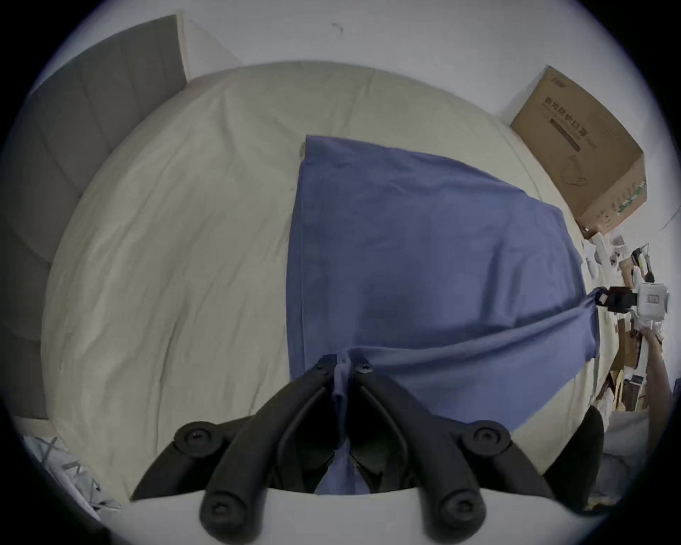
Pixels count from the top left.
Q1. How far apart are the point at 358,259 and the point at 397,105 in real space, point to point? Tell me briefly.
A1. Straight line: 39.6 cm.

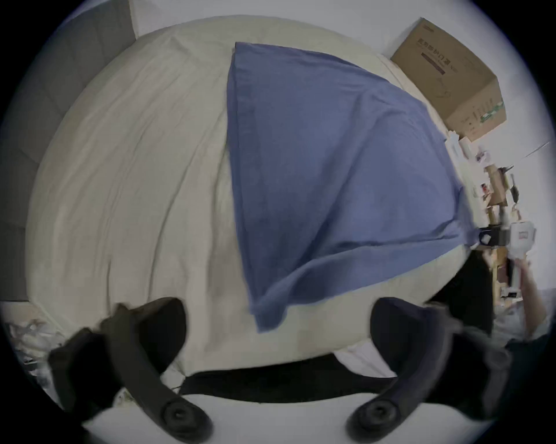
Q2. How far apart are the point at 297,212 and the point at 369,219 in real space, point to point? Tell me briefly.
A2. Straight line: 8.5 cm.

